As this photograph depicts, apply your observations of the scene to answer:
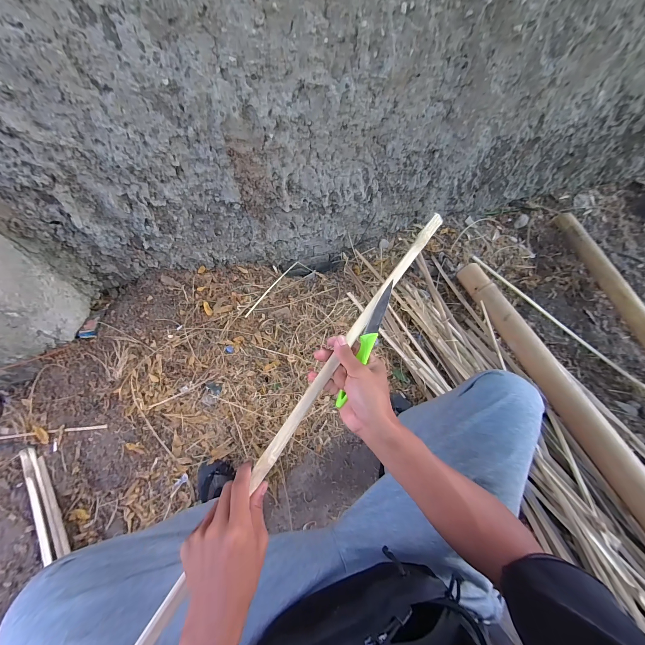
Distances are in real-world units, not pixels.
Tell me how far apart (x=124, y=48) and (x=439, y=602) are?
3.204ft

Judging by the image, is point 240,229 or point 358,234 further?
point 358,234

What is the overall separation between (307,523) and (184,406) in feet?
1.603

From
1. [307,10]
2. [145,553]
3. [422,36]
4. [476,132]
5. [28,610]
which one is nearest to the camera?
[28,610]

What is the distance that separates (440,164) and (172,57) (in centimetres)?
78.9

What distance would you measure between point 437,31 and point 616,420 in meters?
1.128

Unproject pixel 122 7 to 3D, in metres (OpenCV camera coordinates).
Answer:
(-0.353, -0.557, 0.483)

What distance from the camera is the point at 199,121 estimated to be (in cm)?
64.4

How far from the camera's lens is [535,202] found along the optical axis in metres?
1.169

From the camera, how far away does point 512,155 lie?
0.964 meters

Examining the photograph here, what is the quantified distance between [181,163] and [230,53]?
0.272 meters

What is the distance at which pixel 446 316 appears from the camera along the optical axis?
92.5 centimetres

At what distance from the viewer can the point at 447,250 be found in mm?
1067

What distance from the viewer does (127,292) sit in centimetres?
95.6

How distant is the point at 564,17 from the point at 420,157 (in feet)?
1.321

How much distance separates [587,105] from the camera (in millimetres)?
894

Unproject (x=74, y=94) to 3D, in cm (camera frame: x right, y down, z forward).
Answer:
(-50.0, -46.1, 55.1)

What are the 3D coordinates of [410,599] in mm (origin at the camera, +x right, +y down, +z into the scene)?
(90, 284, 280)

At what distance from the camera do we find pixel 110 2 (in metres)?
0.475

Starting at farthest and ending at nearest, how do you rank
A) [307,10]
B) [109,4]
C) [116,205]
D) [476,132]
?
1. [476,132]
2. [116,205]
3. [307,10]
4. [109,4]

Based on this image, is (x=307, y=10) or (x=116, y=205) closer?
(x=307, y=10)

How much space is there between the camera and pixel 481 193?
1078 mm
